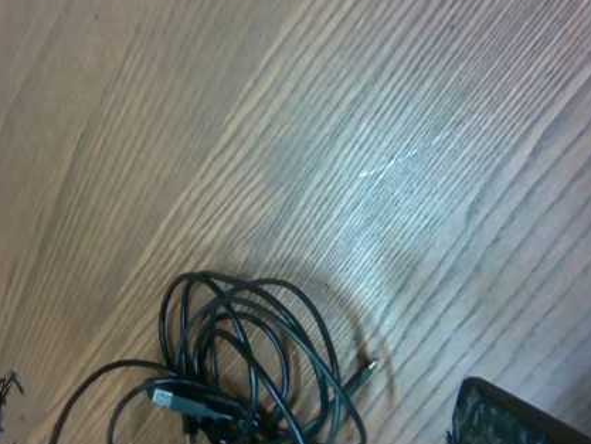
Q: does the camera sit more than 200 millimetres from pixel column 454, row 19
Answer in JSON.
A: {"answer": true}
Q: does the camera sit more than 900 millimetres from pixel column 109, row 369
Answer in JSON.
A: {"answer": false}
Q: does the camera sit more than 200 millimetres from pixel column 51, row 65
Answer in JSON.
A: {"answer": true}
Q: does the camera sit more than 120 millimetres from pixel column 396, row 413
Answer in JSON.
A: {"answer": true}
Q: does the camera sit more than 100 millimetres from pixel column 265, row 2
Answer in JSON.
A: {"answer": true}
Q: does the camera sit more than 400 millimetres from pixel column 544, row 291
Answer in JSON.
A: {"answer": false}
